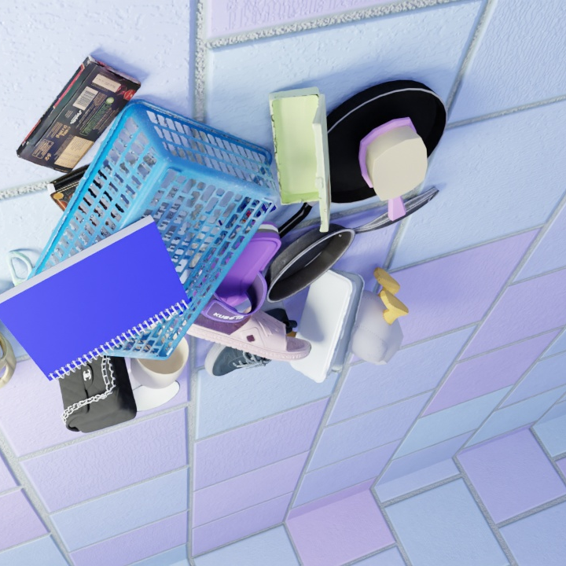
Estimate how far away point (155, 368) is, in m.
1.24
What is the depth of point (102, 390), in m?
1.14
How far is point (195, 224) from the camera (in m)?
0.92
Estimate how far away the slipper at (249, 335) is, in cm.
126.7
